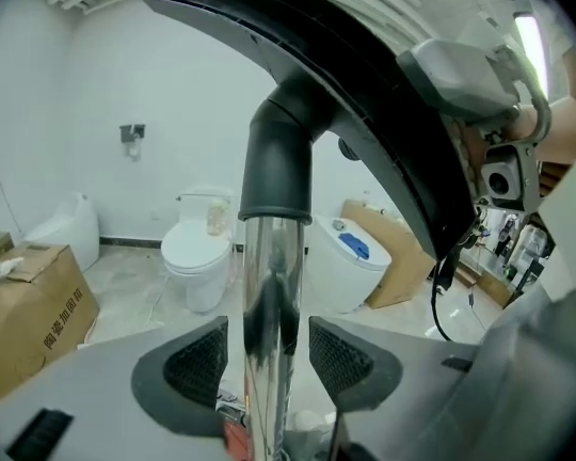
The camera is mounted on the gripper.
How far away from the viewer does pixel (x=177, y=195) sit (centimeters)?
113.4 centimetres.

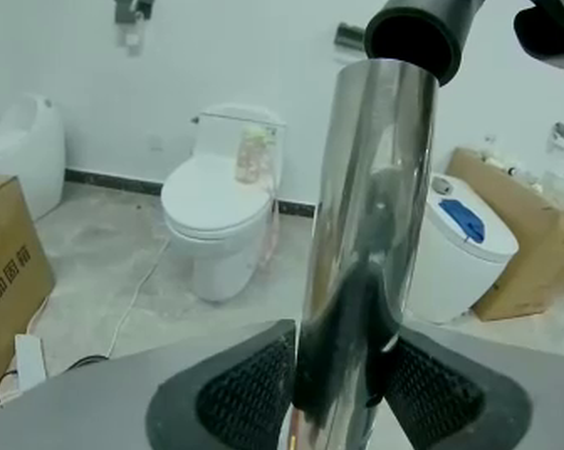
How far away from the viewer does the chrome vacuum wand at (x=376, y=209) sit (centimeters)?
7.0 centimetres.

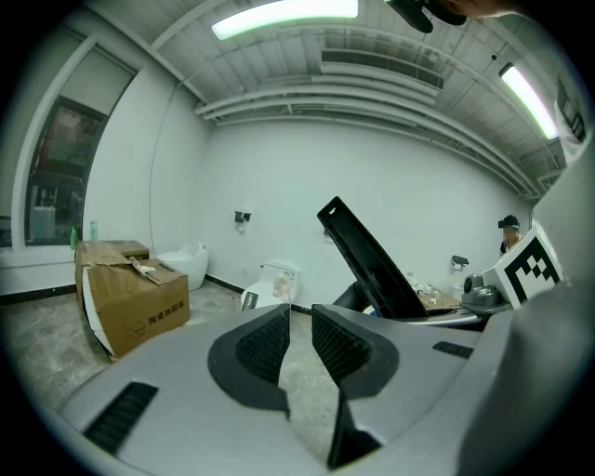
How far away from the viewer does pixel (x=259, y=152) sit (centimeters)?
167.8 centimetres.

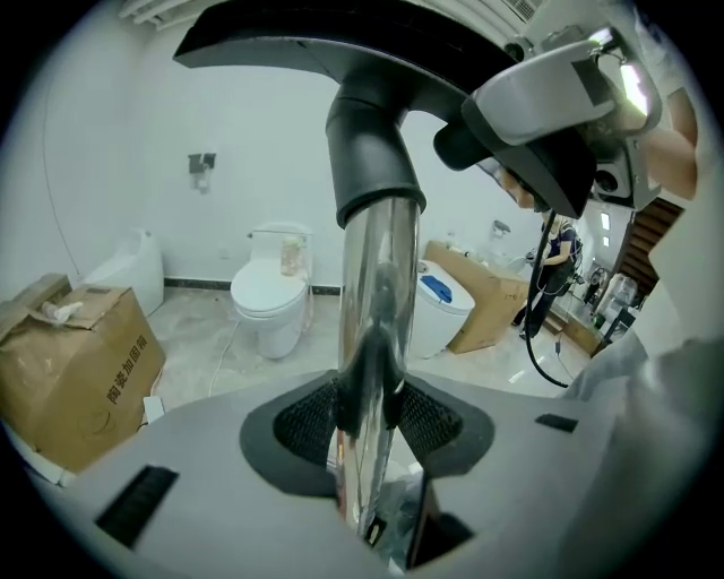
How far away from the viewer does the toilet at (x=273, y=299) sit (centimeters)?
62.6 centimetres.

